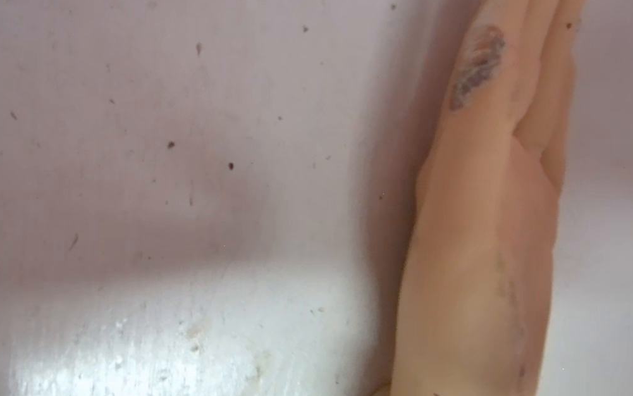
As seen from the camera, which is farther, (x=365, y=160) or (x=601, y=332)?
(x=601, y=332)

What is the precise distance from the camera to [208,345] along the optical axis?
0.408 feet

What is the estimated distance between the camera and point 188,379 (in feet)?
0.399

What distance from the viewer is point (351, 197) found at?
0.151 m

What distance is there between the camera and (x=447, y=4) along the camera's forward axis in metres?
0.163

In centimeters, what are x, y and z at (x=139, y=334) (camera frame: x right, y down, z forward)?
(-4.9, 3.6, 10.9)

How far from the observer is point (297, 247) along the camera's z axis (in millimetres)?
140

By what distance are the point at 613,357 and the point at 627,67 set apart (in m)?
0.163

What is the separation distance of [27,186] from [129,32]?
0.042 m

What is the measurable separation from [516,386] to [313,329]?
0.065 m

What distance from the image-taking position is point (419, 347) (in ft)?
0.489

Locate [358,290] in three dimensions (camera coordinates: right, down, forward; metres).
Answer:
(0.013, 0.032, 0.161)

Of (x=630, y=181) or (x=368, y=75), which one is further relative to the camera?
(x=630, y=181)

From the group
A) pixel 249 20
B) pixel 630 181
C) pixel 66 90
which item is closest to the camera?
pixel 66 90

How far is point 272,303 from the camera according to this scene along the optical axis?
13.7cm

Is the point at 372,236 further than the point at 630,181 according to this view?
No

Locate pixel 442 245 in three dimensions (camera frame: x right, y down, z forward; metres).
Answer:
(0.034, 0.014, 0.137)

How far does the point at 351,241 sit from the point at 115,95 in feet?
0.300

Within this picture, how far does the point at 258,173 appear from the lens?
4.95 inches

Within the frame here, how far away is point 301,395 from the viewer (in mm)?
152

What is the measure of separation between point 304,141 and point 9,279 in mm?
90

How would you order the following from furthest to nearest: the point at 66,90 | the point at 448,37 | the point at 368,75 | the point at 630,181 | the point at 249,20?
the point at 630,181
the point at 448,37
the point at 368,75
the point at 249,20
the point at 66,90
